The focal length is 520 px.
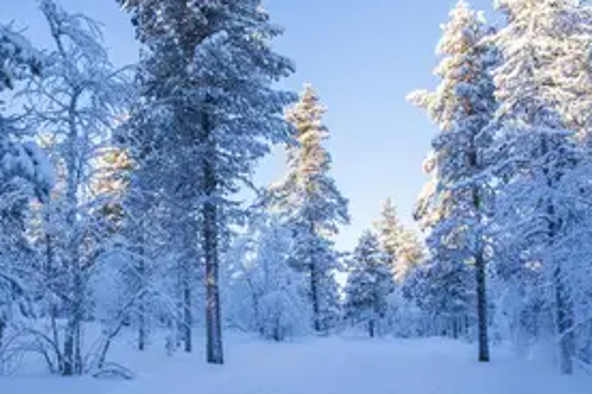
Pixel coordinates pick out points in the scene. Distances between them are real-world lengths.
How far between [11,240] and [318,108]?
86.9 ft

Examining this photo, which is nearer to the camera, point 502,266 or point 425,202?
point 502,266

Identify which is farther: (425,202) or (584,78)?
(425,202)

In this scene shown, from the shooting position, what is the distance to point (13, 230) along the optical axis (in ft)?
23.9

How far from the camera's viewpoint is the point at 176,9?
53.2ft

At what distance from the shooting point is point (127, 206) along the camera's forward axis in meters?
14.1

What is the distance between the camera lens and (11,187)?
6534mm

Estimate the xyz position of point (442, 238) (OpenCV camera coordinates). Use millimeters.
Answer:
(5259, 1714, 20488)

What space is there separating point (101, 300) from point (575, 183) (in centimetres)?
1128

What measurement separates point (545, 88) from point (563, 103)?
2.03ft

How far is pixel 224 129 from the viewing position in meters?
16.1

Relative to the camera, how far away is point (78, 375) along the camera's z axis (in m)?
11.5

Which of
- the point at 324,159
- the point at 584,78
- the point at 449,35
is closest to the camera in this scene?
the point at 584,78

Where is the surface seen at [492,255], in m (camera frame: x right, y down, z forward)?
(5.72, 1.92, 16.72)

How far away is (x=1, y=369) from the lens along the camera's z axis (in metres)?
11.6

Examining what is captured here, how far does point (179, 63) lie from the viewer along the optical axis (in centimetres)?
1636

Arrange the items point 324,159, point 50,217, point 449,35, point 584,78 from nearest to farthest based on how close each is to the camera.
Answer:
point 50,217 < point 584,78 < point 449,35 < point 324,159

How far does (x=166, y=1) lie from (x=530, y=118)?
1110 cm

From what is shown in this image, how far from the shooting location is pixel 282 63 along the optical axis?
56.3 feet

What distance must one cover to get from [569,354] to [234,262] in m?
22.1

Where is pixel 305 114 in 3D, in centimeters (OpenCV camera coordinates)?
(23, -472, 3277)

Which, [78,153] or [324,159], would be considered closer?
[78,153]

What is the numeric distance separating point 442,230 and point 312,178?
46.7 feet
